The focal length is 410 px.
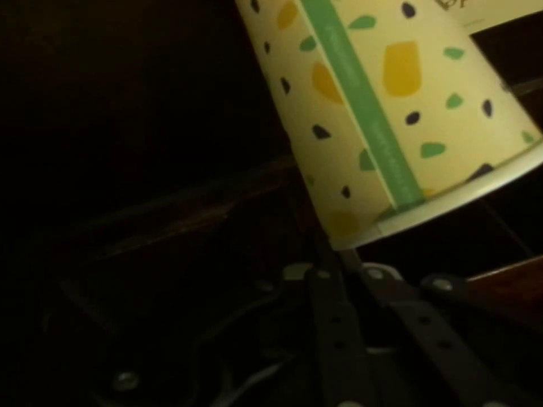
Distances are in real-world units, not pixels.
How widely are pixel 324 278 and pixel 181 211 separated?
0.773ft

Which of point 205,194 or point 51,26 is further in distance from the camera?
point 205,194

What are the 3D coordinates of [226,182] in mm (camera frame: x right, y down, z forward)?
(-36, -16, 326)

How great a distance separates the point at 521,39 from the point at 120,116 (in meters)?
0.284

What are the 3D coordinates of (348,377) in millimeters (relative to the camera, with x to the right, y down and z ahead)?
(14, 32, 77)

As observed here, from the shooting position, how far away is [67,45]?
0.743ft

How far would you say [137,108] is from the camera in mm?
264

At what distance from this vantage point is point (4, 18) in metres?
0.210

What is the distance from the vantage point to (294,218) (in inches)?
12.36

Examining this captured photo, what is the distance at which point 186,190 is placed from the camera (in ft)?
1.056

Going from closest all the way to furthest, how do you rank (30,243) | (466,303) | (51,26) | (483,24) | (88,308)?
(466,303)
(51,26)
(483,24)
(30,243)
(88,308)

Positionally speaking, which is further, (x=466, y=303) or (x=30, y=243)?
(x=30, y=243)

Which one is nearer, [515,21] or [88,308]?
[515,21]

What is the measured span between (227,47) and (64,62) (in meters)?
0.095

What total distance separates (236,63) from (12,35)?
124 mm

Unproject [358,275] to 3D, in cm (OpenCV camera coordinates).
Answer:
(2.6, 2.2, 12.7)

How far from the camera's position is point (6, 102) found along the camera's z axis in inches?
9.40

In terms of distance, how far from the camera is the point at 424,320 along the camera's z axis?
0.097 m

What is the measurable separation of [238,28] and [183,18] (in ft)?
0.107

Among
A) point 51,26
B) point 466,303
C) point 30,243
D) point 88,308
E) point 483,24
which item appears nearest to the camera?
point 466,303

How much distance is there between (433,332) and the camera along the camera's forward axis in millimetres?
91

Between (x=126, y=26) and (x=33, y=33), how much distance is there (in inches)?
1.91

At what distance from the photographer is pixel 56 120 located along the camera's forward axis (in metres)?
0.255
